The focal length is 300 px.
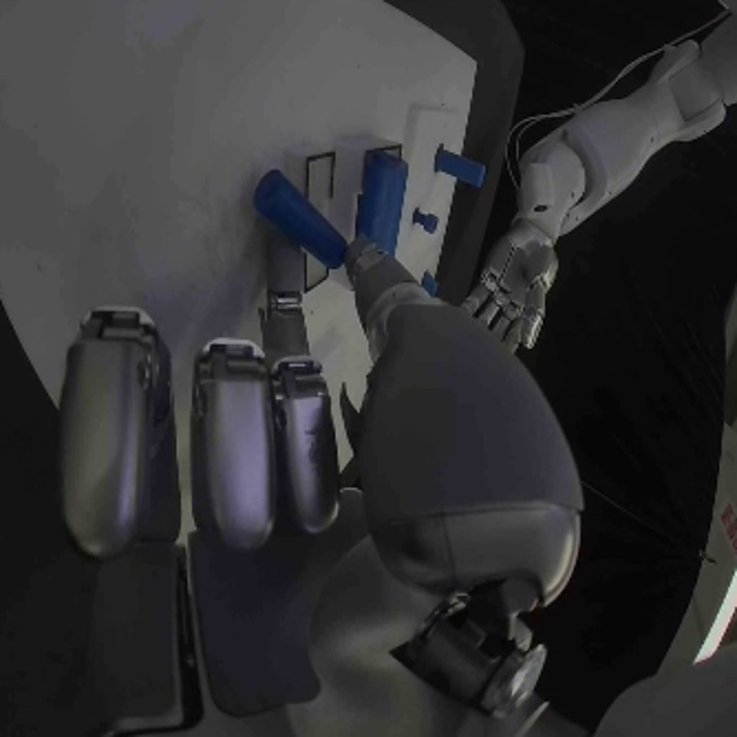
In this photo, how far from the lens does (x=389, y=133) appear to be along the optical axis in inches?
6.68

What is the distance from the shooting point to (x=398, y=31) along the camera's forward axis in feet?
0.44

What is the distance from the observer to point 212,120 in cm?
7.9

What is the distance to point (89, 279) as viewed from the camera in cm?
6.5

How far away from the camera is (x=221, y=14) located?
61mm

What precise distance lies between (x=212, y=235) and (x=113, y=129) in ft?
0.17

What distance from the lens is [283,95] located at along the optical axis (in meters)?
0.10

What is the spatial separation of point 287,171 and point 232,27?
57mm

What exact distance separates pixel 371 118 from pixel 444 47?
11.8 centimetres

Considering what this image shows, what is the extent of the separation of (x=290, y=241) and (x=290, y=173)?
1.08 inches

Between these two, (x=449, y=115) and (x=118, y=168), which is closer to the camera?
(x=118, y=168)

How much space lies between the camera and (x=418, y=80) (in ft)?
0.56

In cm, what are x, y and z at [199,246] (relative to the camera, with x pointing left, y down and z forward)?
(6.5, -3.7, 9.9)

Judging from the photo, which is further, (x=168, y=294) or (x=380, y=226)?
(x=380, y=226)

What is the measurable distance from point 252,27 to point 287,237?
0.07 meters

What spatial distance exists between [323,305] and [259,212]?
86mm

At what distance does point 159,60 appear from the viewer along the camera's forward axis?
55mm

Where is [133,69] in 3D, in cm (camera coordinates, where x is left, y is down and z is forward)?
(6.8, -6.8, 5.0)

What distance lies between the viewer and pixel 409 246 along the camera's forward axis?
258 millimetres

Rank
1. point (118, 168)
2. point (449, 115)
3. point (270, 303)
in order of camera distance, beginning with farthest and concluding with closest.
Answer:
point (449, 115), point (270, 303), point (118, 168)

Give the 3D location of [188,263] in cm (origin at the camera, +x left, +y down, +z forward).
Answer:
(6.9, -3.1, 9.7)

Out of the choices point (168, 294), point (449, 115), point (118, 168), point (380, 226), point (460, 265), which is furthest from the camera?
point (460, 265)

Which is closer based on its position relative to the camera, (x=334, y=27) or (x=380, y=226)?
(x=334, y=27)
